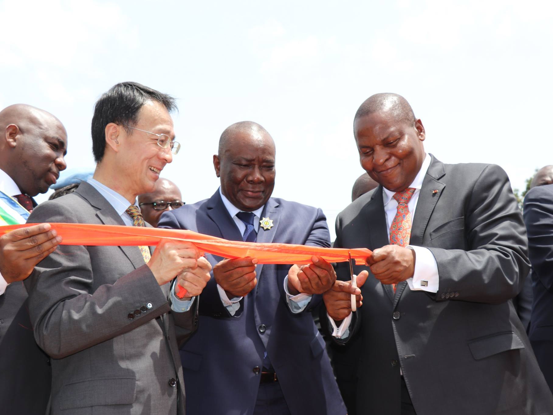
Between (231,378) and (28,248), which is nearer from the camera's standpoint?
(28,248)

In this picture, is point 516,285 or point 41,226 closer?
point 41,226

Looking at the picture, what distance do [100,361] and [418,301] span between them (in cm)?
231

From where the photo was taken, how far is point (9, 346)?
385cm

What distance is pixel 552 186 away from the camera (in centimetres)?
519

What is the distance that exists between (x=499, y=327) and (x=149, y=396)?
252 centimetres

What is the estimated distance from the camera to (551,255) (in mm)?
4738

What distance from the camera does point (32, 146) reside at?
5.17 metres

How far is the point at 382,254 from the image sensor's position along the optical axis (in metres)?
3.79

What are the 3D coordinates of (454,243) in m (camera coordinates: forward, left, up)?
(4.18, -1.38, -0.28)

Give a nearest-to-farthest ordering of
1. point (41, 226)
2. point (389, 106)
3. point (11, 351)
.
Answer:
point (41, 226)
point (11, 351)
point (389, 106)

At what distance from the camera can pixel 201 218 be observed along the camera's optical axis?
4954 millimetres

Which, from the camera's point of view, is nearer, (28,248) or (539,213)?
(28,248)

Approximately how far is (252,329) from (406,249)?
146cm

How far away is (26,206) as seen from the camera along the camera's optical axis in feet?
16.4

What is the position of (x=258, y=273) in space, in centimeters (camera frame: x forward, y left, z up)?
(473, 16, -58)

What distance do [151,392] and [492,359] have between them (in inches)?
93.3

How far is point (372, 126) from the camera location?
185 inches

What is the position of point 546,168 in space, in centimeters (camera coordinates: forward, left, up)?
(930, -468, 68)

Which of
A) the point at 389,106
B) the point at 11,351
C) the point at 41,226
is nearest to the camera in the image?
the point at 41,226

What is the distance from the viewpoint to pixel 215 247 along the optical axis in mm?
3760

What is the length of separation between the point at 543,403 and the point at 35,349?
3.76 metres

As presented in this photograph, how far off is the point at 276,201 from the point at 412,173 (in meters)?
1.36
